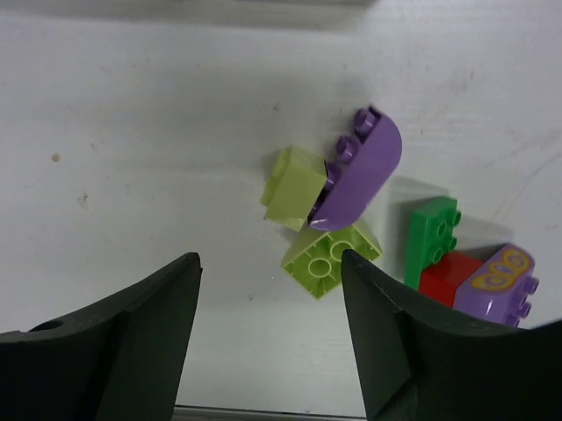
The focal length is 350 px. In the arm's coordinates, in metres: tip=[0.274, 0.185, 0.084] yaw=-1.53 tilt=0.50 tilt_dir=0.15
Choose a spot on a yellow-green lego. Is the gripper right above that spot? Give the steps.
Yellow-green lego: pixel (295, 183)
Spot straight below the gripper: (279, 209)
Error right in the picture ≈ 0.010 m
Error up in the picture ≈ 0.026 m
Picture right, in the arm's axes = (cos(yaw), sin(yaw)) = (cos(-1.53), sin(-1.53)) = (0.041, -0.999)
Picture up, in the arm's axes = (-sin(yaw), cos(yaw)) = (0.999, 0.041)
Move = error right * picture right + error up * picture up = 0.010 * (0.041, -0.999) + 0.026 * (0.999, 0.041) = (0.026, -0.009) m
New position = tip + move = (0.274, 0.185) + (0.026, -0.009) = (0.300, 0.176) m
Length of the move = sqrt(0.026^2 + (-0.009)^2) = 0.028 m
Lined up (within 0.02 m)? 0.028 >= 0.02, so no
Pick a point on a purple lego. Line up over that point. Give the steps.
Purple lego: pixel (367, 153)
Spot straight below the gripper: (279, 209)
Error right in the picture ≈ 0.043 m
Error up in the picture ≈ 0.040 m
Picture right, in the arm's axes = (cos(yaw), sin(yaw)) = (cos(-1.53), sin(-1.53)) = (0.041, -0.999)
Picture up, in the arm's axes = (-sin(yaw), cos(yaw)) = (0.999, 0.041)
Move = error right * picture right + error up * picture up = 0.043 * (0.041, -0.999) + 0.040 * (0.999, 0.041) = (0.042, -0.041) m
New position = tip + move = (0.274, 0.185) + (0.042, -0.041) = (0.316, 0.144) m
Length of the move = sqrt(0.042^2 + (-0.041)^2) = 0.059 m
Lined up before moving (within 0.02 m)? 0.059 >= 0.02, so no
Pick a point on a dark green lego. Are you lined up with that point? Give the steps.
Dark green lego: pixel (432, 240)
Spot straight below the gripper: (279, 209)
Error right in the picture ≈ 0.082 m
Error up in the picture ≈ -0.008 m
Picture right, in the arm's axes = (cos(yaw), sin(yaw)) = (cos(-1.53), sin(-1.53)) = (0.041, -0.999)
Picture up, in the arm's axes = (-sin(yaw), cos(yaw)) = (0.999, 0.041)
Move = error right * picture right + error up * picture up = 0.082 * (0.041, -0.999) + (-0.008) * (0.999, 0.041) = (-0.005, -0.082) m
New position = tip + move = (0.274, 0.185) + (-0.005, -0.082) = (0.269, 0.103) m
Length of the move = sqrt((-0.005)^2 + (-0.082)^2) = 0.082 m
Lined up (within 0.02 m)? 0.082 >= 0.02, so no
